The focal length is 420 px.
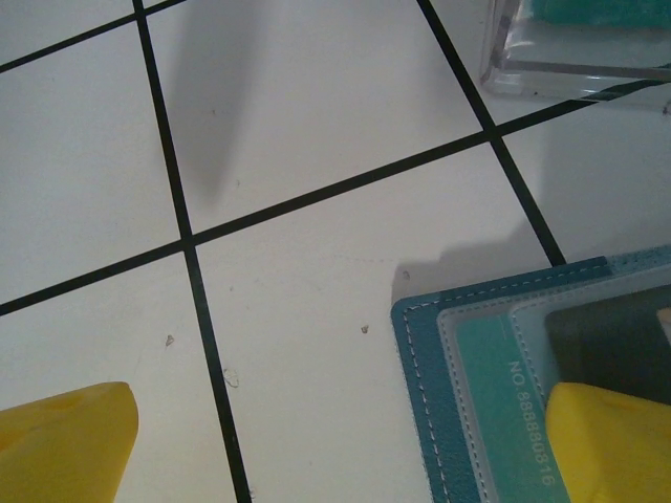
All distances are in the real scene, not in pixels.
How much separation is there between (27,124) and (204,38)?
0.074 m

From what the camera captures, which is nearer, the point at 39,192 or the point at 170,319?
the point at 170,319

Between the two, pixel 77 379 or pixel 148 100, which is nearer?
pixel 77 379

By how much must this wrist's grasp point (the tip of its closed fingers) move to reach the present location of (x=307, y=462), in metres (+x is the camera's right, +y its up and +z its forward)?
(-0.008, -0.020, 0.014)

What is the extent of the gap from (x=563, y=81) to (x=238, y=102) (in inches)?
4.08

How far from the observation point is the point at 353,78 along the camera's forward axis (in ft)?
0.453

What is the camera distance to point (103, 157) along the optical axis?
0.145 m

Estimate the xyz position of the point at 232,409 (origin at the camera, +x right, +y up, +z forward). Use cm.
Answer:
(-2.8, -4.3, 11.4)

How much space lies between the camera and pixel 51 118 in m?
0.154

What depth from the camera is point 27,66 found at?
0.163 m

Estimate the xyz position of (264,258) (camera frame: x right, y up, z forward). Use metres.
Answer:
(-0.021, -0.001, 0.125)

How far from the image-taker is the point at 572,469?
0.281 feet

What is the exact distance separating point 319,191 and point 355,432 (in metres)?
0.070

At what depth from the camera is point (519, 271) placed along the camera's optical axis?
4.44 inches

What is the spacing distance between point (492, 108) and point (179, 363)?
12.1cm

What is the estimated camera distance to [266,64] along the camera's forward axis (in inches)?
5.71

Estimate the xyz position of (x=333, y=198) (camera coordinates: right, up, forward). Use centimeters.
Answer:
(0.0, 1.7, 12.7)

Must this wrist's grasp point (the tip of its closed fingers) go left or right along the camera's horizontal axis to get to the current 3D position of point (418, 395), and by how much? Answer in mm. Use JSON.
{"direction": "right", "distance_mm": 21}

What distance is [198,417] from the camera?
115mm

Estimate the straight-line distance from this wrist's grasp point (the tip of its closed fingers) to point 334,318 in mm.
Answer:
28

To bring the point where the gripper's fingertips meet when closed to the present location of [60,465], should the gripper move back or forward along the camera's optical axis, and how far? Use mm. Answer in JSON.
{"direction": "back", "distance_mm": 24}

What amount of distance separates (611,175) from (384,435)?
0.096 metres

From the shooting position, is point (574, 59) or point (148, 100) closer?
point (574, 59)

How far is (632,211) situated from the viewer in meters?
0.112
